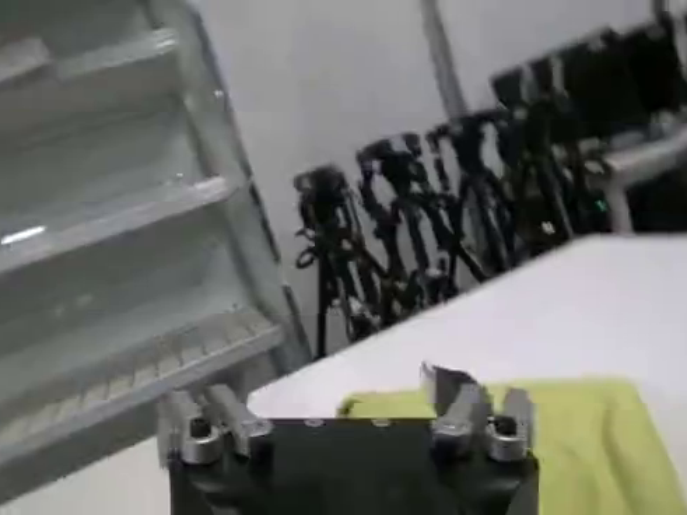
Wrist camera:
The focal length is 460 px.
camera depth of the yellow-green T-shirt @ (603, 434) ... 335 mm
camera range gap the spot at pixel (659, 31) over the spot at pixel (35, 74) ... 738 mm
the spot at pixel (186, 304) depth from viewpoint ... 1348 mm
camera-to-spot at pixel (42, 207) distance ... 1229 mm
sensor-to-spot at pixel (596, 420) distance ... 349 mm
